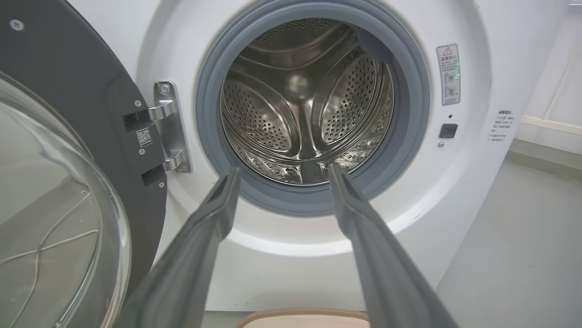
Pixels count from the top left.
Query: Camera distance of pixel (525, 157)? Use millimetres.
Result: 1216 millimetres.
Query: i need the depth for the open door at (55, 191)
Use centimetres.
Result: 19.7 centimetres.
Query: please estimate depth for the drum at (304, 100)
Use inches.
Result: 27.3 inches.
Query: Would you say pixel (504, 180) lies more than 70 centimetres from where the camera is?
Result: Yes.
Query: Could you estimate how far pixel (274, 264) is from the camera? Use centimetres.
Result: 45.2 centimetres.
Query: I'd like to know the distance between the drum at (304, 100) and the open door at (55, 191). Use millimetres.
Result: 598 millimetres.
